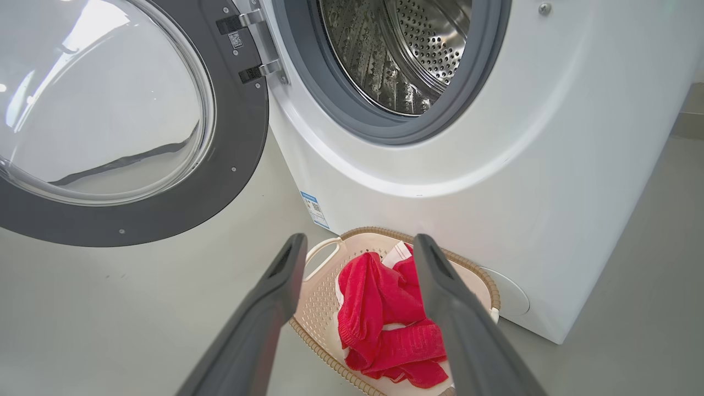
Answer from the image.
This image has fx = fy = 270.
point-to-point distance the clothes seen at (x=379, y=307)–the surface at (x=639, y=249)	55.3 cm
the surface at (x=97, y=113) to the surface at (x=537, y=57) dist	55.8 cm
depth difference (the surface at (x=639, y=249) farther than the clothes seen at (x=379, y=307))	11.0 cm
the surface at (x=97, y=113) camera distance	37.9 cm
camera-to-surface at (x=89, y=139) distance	38.5 cm
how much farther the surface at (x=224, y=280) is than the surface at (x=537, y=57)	50.9 cm
